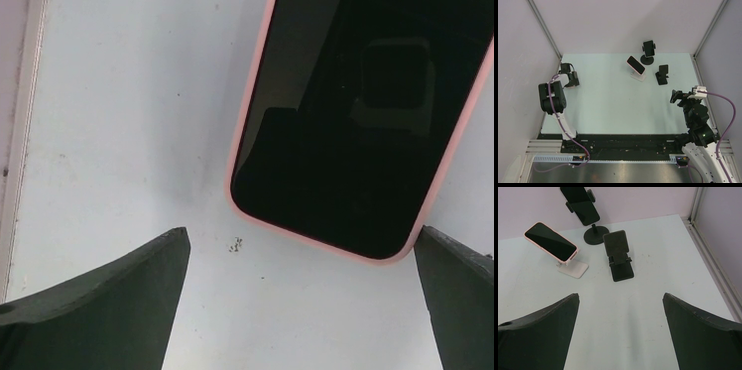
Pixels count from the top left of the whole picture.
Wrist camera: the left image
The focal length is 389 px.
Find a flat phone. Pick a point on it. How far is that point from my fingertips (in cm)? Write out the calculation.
Where the fingertips would meet: at (301, 238), depth ≈ 14.9 cm
Flat phone: at (377, 99), depth ≈ 13.3 cm
Ahead = object depth - fingertip depth = 13.3 - 14.9 = -1.6 cm
Right of the fingertips ≈ 2.6 cm
Down from the fingertips ≈ -4.9 cm
Straight-line distance = √(ahead² + right² + down²) = √((-1.6)² + 2.6² + (-4.9)²) = 5.8 cm
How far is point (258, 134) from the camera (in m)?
0.143
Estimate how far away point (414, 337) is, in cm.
16.2
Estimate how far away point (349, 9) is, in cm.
12.7
